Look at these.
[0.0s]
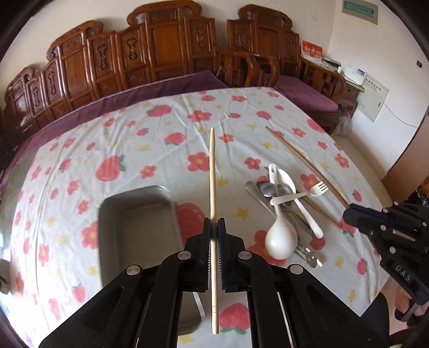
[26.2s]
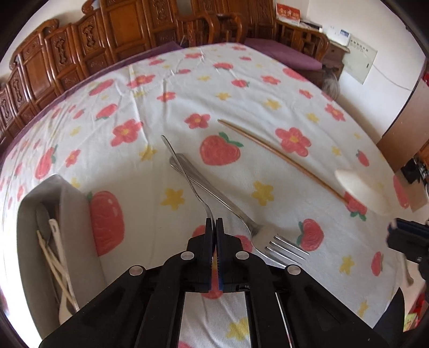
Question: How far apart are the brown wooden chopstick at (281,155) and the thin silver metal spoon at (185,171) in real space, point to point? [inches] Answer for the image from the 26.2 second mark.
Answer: Looks like 4.6 in.

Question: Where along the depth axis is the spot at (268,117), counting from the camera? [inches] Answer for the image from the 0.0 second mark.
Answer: Roughly 17.7 in.

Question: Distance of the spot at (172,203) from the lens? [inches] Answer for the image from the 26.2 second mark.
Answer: It's roughly 6.4 in from the lens.

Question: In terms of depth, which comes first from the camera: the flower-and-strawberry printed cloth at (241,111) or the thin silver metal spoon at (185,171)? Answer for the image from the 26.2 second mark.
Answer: Should be the thin silver metal spoon.

